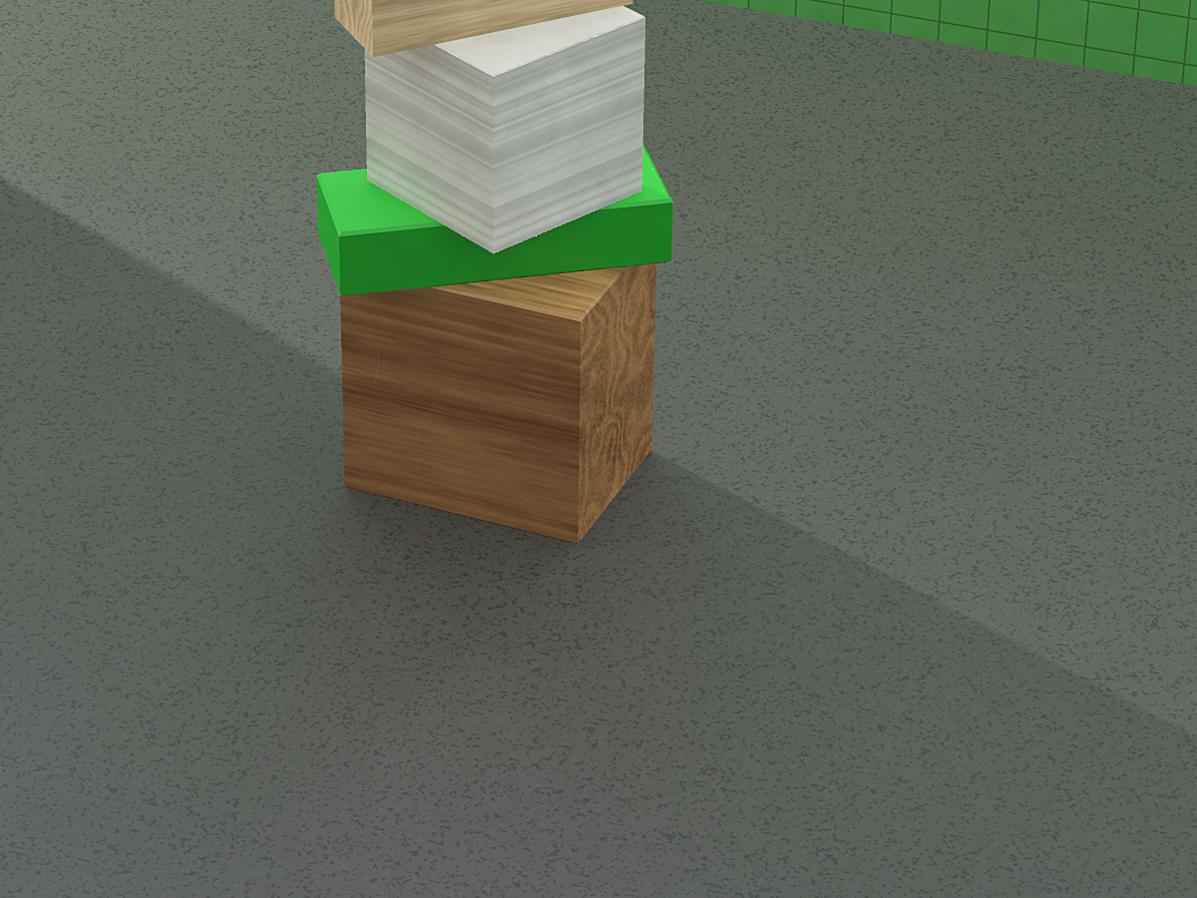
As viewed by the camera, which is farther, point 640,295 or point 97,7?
point 97,7

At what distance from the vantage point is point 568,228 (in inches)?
51.31

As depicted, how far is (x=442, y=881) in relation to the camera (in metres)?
1.186

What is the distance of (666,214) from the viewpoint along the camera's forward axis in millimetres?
1309

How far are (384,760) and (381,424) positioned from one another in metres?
0.146

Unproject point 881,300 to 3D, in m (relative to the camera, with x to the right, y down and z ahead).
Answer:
(0.100, -0.052, 1.468)

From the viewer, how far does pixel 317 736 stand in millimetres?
1244

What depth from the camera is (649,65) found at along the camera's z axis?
162.0 cm

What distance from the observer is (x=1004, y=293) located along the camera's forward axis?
58.02 inches

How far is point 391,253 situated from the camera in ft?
4.243

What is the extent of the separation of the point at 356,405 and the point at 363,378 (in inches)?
0.44

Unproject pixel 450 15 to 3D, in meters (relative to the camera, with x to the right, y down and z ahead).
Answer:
(-0.045, -0.131, 1.257)

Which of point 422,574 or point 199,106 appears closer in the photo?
point 422,574

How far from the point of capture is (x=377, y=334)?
52.10 inches

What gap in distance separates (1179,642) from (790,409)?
178mm

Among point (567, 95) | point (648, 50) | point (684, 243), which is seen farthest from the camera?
point (648, 50)

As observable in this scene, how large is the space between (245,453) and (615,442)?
12.7 centimetres
